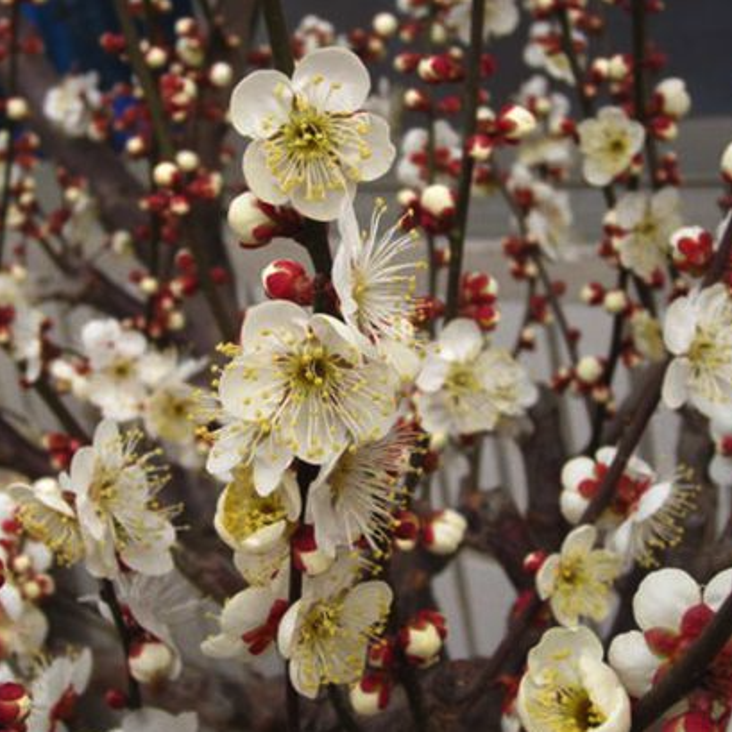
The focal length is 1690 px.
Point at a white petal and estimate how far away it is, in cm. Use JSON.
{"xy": [333, 79], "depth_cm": 24.1}
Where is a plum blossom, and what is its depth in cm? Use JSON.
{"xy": [312, 133], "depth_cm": 24.4}
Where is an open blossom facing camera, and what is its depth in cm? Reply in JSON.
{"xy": [308, 382], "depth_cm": 24.3}
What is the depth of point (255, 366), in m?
0.24
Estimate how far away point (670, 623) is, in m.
0.24
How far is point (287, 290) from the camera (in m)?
0.23
